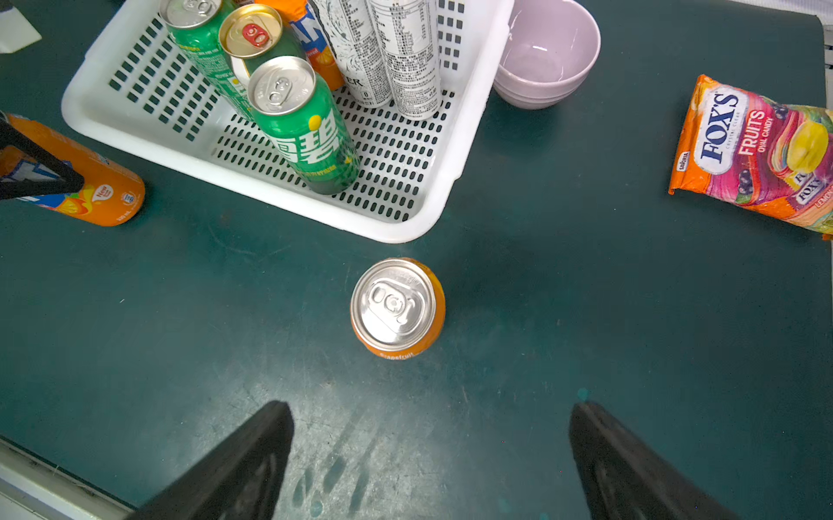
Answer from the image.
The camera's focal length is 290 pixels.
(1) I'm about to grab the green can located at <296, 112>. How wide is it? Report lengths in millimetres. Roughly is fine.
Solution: About 60 millimetres.
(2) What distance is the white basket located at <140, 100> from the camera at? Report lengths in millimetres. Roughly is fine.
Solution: About 295 millimetres.
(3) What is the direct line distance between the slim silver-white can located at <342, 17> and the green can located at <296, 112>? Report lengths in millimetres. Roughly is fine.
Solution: About 94 millimetres.
